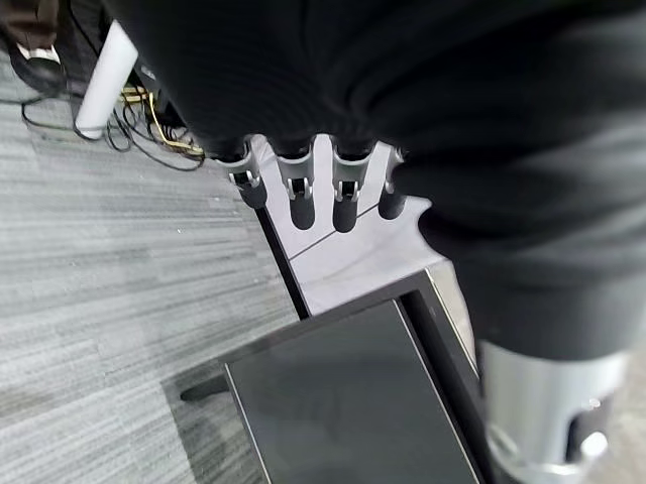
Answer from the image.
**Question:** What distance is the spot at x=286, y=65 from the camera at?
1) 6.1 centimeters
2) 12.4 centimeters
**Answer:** 1

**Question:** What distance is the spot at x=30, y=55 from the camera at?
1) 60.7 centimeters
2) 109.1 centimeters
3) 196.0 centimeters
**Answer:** 1

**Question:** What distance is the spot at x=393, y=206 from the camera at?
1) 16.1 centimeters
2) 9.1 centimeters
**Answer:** 1

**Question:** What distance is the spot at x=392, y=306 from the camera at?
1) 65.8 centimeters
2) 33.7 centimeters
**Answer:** 2

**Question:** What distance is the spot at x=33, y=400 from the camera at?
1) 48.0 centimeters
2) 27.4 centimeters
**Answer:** 1

